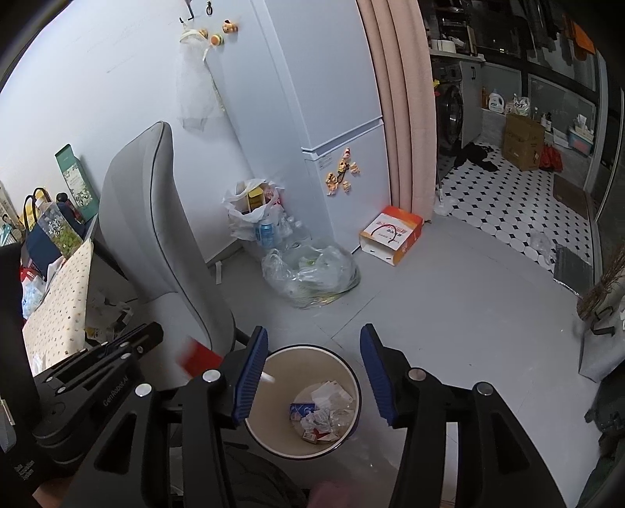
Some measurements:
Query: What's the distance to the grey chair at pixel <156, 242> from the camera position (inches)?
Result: The grey chair at pixel <156, 242> sits about 13.2 inches away.
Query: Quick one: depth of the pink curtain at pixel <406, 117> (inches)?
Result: Its depth is about 31.3 inches.
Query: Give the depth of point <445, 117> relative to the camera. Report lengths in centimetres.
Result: I'd estimate 112.4 centimetres.
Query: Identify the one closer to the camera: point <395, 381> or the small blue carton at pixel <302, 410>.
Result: Closer: point <395, 381>
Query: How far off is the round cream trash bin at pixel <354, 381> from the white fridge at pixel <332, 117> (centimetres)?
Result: About 78.9 centimetres, straight-line.
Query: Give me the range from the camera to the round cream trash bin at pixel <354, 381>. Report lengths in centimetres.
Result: Estimated at 40.6 centimetres.
